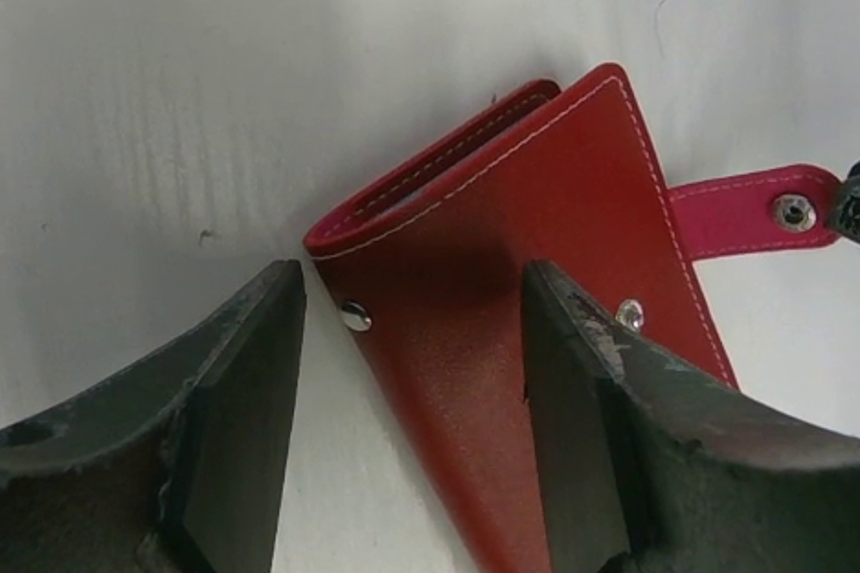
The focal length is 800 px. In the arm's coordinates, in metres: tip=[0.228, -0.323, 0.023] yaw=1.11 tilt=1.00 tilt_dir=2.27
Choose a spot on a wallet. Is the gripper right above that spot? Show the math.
Wallet: pixel (541, 186)
Spot straight below the gripper: (410, 277)
Gap right in the picture ≈ 0.028 m
Gap up in the picture ≈ 0.016 m
Picture right, in the arm's axes = (cos(yaw), sin(yaw)) = (cos(1.11), sin(1.11)) = (0.445, 0.896)
Picture up, in the arm's axes = (-sin(yaw), cos(yaw)) = (-0.896, 0.445)
Move = gap right · picture right + gap up · picture up = 0.028 · (0.445, 0.896) + 0.016 · (-0.896, 0.445) = (-0.002, 0.032) m
New position = tip + move = (0.228, -0.323) + (-0.002, 0.032) = (0.226, -0.291) m
Length of the move = √((-0.002)² + 0.032²) = 0.032 m
Lined up (within 0.02 m)? 0.032 ≥ 0.02, so no
